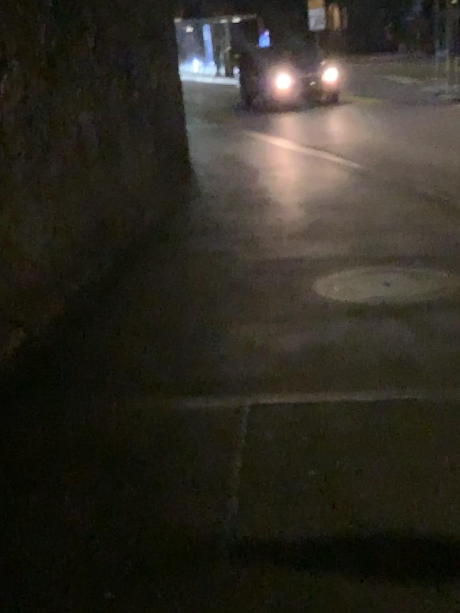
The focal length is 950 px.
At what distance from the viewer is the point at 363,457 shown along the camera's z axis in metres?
3.55

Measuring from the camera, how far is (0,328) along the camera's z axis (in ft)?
15.9

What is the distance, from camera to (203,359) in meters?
4.82

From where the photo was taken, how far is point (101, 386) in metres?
4.52

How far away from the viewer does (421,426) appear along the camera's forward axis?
12.5 feet

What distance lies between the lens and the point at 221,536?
303cm

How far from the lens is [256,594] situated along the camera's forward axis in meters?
2.68

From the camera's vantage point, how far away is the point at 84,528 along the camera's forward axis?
314cm
